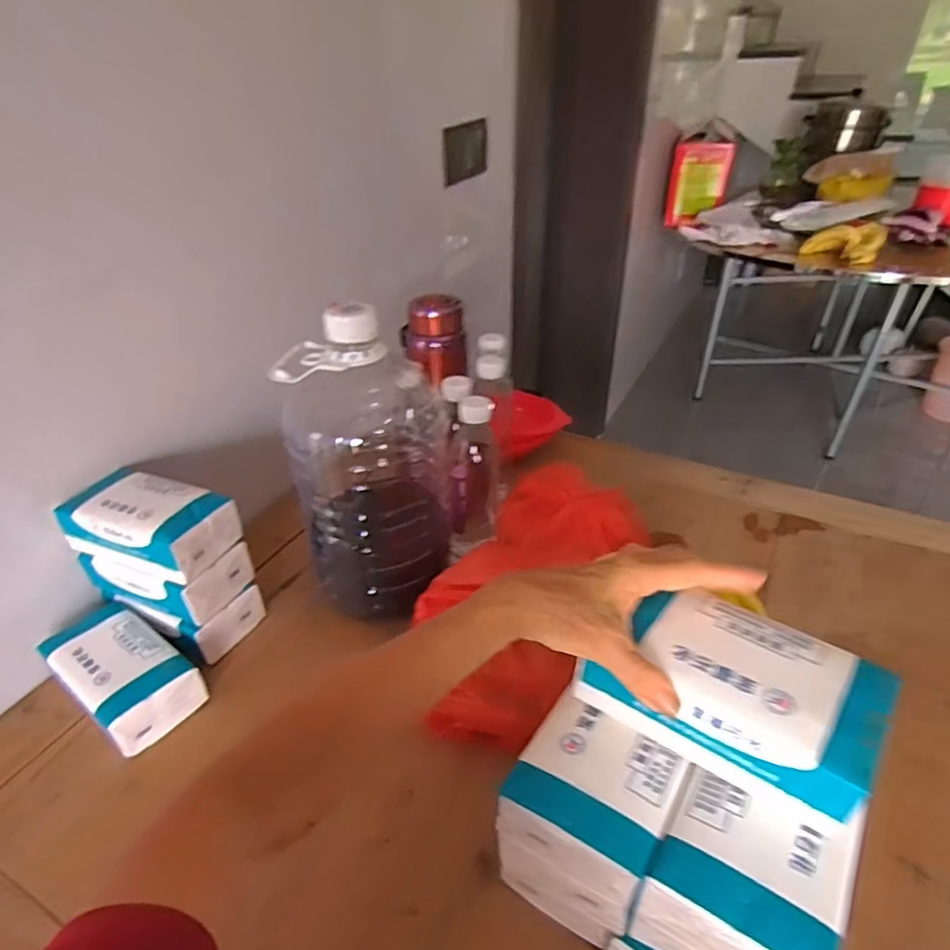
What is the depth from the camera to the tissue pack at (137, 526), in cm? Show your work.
Opposite edges: (70, 497), (229, 548)
True size across the view ≈ 17.6 cm
Size in pixels = √((229 - 70)² + (548 - 497)²) = 167 px
Focal length ≈ 600 px
Distance = focal length × true size / size in pixels = 600 × 17.6 / 167 = 63.2 cm
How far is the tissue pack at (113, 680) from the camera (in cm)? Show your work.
Opposite edges: (80, 619), (175, 728)
True size across the view ≈ 15.1 cm
Size in pixels = √((175 - 80)² + (728 - 619)²) = 145 px
Distance = focal length × true size / size in pixels = 600 × 15.1 / 145 = 62.5 cm
